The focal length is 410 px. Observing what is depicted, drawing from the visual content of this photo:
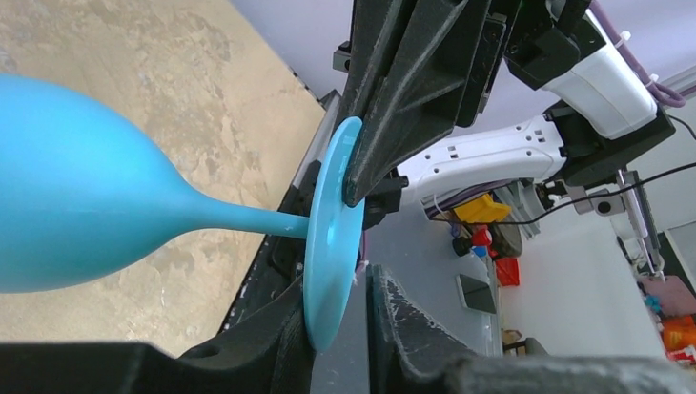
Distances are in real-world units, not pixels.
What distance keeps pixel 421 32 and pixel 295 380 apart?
4.60 inches

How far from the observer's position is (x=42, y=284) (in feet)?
0.414

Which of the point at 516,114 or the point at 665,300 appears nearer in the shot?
the point at 516,114

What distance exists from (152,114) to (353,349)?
351 millimetres

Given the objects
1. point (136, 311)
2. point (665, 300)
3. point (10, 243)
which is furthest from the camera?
point (665, 300)

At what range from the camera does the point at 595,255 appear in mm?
2705

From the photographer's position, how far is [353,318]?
53.0 centimetres

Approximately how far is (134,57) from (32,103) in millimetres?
379

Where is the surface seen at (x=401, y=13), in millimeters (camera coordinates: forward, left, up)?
(147, -19, 66)

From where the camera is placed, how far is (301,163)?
0.600m

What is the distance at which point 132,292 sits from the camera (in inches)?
13.66

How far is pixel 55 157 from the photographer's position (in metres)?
0.117

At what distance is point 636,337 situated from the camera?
7.236 feet

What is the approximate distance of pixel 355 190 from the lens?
5.41 inches

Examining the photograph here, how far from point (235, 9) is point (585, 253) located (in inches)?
114.01

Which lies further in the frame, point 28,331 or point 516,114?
point 516,114

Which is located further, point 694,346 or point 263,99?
point 694,346

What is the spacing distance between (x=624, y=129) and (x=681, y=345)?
2412 mm

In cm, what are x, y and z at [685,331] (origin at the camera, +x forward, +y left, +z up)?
(210.1, -184.6, -73.6)

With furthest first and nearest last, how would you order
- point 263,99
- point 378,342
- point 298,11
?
point 298,11, point 263,99, point 378,342

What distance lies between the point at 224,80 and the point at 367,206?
0.263m

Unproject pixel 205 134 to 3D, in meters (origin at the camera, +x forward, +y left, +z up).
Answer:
(0.481, 0.163, 0.072)

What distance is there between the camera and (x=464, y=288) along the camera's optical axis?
80.4cm
